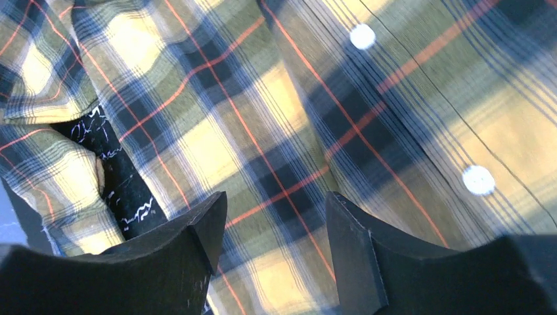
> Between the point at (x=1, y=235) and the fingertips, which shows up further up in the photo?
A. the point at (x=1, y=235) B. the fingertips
B
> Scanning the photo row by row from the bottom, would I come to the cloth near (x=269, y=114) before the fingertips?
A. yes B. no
B
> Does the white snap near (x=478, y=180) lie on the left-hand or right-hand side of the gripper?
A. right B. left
A
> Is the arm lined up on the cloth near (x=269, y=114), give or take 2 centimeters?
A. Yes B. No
B
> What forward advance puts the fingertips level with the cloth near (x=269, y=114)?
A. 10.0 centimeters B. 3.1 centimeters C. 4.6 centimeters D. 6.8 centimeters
A
